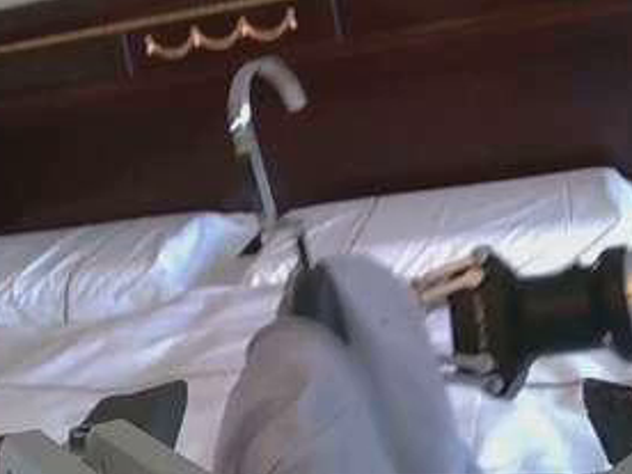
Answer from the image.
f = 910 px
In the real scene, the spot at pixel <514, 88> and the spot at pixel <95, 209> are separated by 3.3 feet, point to point.
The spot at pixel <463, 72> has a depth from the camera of 5.9 feet.
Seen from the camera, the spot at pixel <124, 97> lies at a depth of 6.6 feet.
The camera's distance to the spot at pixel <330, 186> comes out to 6.4 feet.
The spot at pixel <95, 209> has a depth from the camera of 7.0 feet.
